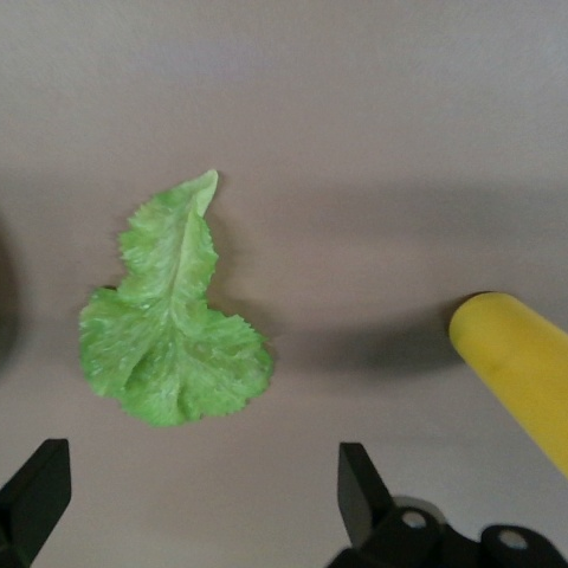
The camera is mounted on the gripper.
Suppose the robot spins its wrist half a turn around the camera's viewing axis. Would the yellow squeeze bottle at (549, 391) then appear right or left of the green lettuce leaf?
left
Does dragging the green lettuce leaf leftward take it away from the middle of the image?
yes
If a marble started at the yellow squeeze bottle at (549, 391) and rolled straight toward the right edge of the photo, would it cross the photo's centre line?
no
